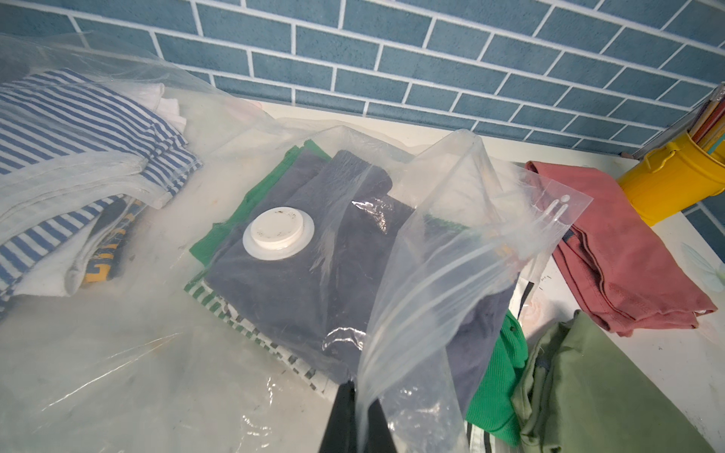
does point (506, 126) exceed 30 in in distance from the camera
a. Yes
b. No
b. No
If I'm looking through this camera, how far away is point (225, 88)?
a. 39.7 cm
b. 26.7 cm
a. 39.7 cm
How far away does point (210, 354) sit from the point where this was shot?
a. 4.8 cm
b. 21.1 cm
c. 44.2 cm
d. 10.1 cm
b. 21.1 cm
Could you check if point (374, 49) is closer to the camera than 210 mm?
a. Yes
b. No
b. No
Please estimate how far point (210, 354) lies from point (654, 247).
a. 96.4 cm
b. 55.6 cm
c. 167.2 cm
b. 55.6 cm
